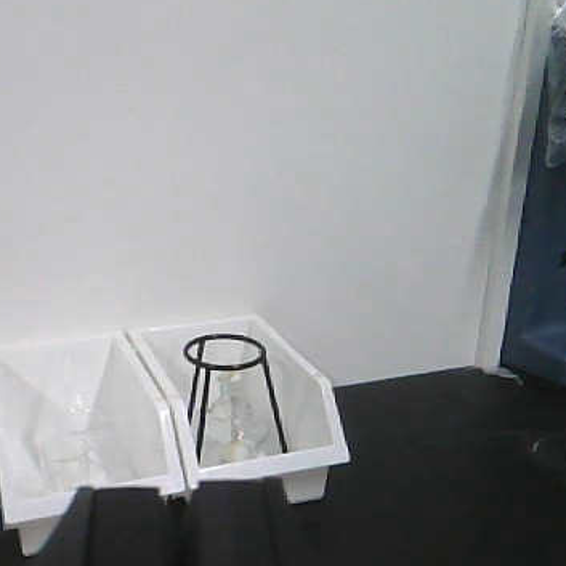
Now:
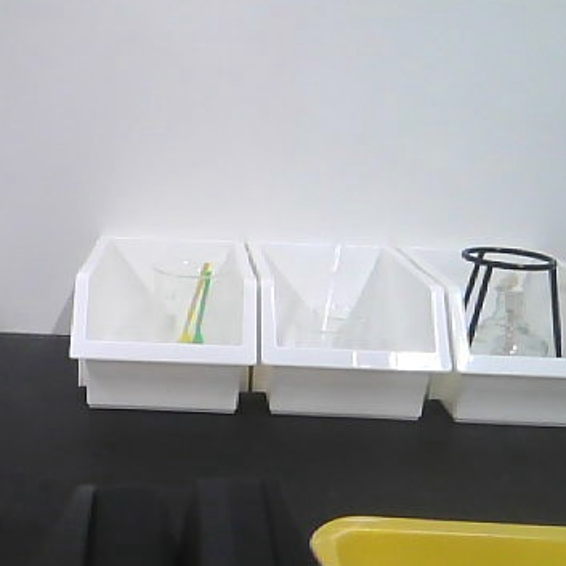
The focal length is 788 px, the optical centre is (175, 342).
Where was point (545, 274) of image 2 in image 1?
[258, 367]
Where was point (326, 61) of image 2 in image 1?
[27, 169]
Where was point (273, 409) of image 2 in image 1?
[26, 552]
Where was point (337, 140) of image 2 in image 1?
[52, 242]
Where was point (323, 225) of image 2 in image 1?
[53, 322]
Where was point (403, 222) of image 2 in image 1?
[129, 307]
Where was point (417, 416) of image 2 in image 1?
hidden
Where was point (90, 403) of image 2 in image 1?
out of view
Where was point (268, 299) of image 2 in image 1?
[2, 452]
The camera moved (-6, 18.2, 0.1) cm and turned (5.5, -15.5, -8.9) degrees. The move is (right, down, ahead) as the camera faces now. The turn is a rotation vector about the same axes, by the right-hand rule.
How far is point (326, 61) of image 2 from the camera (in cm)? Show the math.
Match in image 1: (27, 169)
Lens distortion: small
Corrected for the turn = (27, 169) rotated by (-5.5, 15.5, 8.9) degrees = (264, 244)
Parallax in y = 244 − 61 = 183 px
Pixels from centre = 244 − 342 = -98 px
Depth = (focal length × move down − pixels from centre × move ahead) / parallax = (788 × 18.2 − (-98) × 0.1) / 183 = (14341.6 − (-9.8)) / 183 = 14351.4 / 183 = 78.4 cm
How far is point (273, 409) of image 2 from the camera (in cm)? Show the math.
Match in image 1: (26, 552)
Lens distortion: small
Corrected for the turn = (26, 552) rotated by (-5.5, 15.5, 8.9) degrees = (202, 621)
Parallax in y = 621 − 409 = 212 px
Pixels from centre = 621 − 342 = 279 px
Depth = (focal length × move down − pixels from centre × move ahead) / parallax = (788 × 18.2 − 279 × 0.1) / 212 = (14341.6 − 27.9) / 212 = 14313.7 / 212 = 67.5 cm
